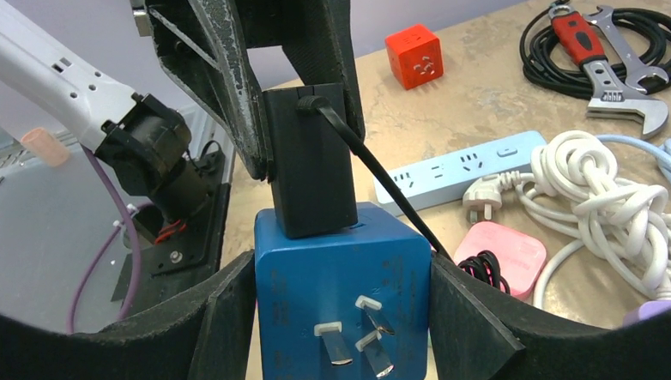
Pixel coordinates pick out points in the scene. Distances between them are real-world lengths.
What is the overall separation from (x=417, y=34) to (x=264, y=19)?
1.372 ft

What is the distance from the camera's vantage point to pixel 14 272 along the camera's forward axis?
1.714 feet

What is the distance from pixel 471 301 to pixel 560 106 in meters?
0.417

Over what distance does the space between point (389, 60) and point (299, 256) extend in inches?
19.34

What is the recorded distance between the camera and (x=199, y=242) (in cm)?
43.8

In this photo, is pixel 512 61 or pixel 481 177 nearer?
pixel 481 177

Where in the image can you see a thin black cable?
(378, 171)

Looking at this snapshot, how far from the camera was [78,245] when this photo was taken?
516 mm

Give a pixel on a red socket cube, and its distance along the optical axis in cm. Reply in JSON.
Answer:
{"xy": [413, 57], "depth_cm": 49.8}

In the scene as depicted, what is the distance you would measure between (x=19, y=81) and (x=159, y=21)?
0.975ft

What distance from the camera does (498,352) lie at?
7.1 cm

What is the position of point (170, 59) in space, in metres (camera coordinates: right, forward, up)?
(-0.067, 0.153, 0.053)

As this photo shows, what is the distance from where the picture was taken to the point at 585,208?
0.824 feet

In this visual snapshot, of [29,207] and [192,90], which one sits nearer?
[192,90]

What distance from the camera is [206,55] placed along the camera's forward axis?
0.139m

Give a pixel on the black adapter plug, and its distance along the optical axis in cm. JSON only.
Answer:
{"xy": [307, 162], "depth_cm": 11.9}

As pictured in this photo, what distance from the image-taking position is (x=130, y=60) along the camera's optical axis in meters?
0.644

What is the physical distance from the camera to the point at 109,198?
0.572 meters

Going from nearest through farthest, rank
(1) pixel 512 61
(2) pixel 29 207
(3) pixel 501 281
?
1. (3) pixel 501 281
2. (1) pixel 512 61
3. (2) pixel 29 207

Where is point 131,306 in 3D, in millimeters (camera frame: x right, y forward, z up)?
(-218, 403, -125)
